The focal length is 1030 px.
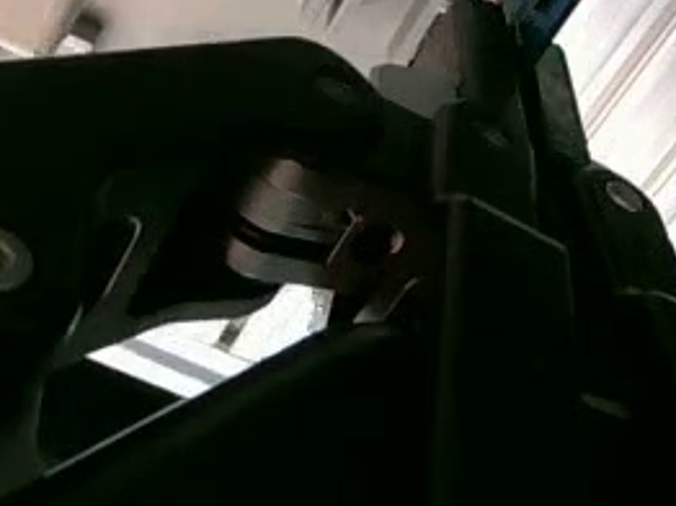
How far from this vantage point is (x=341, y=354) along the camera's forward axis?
89mm

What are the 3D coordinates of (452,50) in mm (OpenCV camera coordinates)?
(17, -29, 145)

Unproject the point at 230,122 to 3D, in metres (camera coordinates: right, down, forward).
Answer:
(-0.011, -0.013, 0.103)

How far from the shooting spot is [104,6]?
15.02 inches

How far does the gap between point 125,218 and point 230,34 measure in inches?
11.76

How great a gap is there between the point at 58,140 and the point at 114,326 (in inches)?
0.82

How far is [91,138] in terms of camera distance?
93 millimetres

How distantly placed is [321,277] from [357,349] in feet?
0.09

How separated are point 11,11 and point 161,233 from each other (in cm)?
15.4

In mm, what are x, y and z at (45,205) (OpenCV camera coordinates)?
(-23, -4, 85)

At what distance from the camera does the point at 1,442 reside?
0.08 meters

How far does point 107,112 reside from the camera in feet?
0.32

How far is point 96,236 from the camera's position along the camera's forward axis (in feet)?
0.30

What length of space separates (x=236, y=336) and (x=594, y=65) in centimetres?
20.8

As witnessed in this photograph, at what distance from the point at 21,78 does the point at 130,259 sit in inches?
0.78

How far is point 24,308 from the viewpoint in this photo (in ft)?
0.25

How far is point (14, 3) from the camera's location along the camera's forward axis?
234 mm

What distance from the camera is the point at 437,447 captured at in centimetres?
7.4
